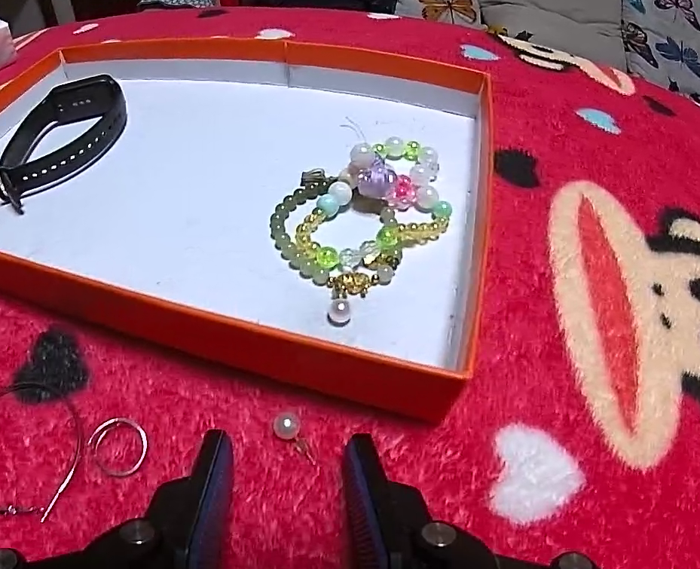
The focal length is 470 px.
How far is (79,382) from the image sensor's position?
133 mm

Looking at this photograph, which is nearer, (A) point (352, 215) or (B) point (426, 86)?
(A) point (352, 215)

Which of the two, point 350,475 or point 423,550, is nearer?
point 423,550

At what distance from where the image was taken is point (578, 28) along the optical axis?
130.1 cm

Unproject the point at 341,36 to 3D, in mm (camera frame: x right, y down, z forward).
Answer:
(-1, -198, 332)

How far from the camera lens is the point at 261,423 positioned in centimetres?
13.1

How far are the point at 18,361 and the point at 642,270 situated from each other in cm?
25.8

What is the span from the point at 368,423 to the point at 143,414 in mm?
69

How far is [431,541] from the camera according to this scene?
7.4 centimetres

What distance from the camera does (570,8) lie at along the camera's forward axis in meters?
1.297

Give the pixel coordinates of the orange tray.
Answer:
(163, 295)

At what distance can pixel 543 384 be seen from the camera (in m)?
0.144

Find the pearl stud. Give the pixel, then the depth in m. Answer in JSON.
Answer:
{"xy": [288, 424], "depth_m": 0.130}

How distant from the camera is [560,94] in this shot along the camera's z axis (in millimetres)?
287

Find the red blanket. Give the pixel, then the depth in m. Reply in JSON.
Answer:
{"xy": [623, 555], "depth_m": 0.104}

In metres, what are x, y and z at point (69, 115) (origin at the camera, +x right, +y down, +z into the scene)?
(-0.167, -0.109, 0.234)

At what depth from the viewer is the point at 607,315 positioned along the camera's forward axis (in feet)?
0.537

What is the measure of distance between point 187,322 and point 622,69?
5.731 feet

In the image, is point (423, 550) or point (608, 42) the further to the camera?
point (608, 42)

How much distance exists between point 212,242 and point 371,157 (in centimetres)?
7.0
